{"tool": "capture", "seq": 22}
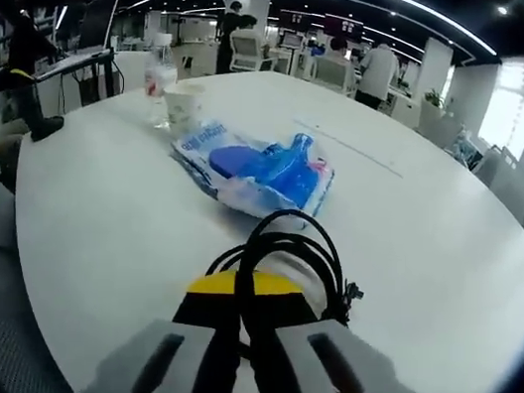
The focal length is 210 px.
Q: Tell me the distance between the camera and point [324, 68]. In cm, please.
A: 207.5
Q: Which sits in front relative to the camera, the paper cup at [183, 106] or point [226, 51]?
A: paper cup at [183, 106]
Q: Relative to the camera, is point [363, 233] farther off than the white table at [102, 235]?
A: yes
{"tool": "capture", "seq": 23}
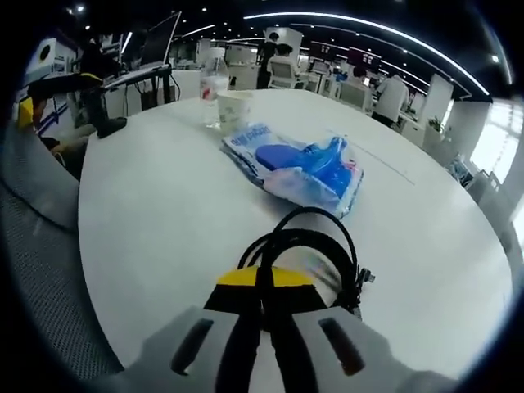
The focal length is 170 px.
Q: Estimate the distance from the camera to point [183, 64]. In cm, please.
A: 434.2
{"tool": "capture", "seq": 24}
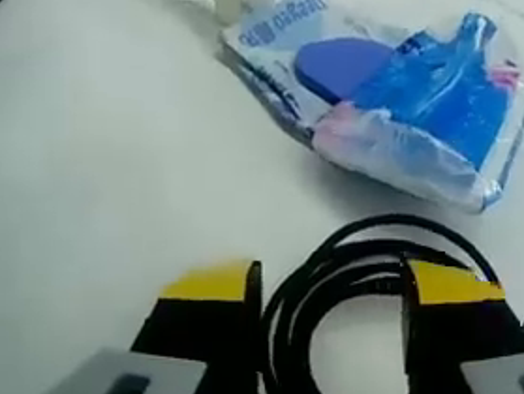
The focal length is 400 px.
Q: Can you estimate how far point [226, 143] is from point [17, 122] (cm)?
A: 16.5
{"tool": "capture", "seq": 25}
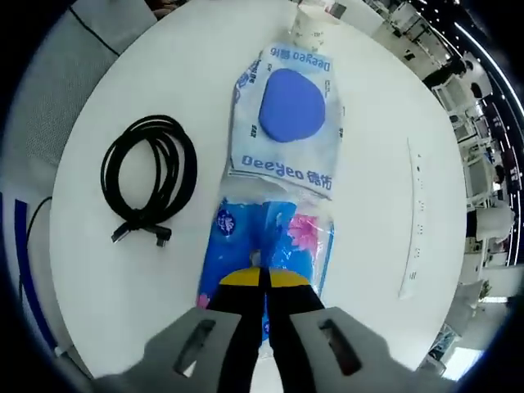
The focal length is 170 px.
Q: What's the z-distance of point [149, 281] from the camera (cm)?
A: 12.6
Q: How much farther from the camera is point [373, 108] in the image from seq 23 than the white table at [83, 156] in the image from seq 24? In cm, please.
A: 176.3
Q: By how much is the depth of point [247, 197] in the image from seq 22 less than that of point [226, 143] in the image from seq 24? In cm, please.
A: 3.9
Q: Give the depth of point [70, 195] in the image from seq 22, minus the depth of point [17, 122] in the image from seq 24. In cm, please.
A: -6.5
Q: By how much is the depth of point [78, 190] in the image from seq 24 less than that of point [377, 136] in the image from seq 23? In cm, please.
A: 29.1
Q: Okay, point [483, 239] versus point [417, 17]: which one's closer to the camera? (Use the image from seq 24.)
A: point [483, 239]
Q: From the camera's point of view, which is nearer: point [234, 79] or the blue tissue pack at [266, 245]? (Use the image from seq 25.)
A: blue tissue pack at [266, 245]
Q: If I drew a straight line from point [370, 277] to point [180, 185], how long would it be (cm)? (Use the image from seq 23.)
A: 24.7
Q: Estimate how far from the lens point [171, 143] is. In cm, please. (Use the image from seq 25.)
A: 14.6
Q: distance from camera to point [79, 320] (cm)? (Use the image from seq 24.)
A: 17.8
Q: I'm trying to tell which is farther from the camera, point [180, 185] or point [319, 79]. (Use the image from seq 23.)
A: point [319, 79]
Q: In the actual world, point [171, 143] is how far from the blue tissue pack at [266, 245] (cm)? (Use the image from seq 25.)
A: 12.9
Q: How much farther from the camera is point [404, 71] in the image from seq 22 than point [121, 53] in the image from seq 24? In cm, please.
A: 360.7
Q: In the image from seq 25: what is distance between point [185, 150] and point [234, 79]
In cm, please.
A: 11.4
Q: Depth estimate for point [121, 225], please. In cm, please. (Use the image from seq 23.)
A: 15.0
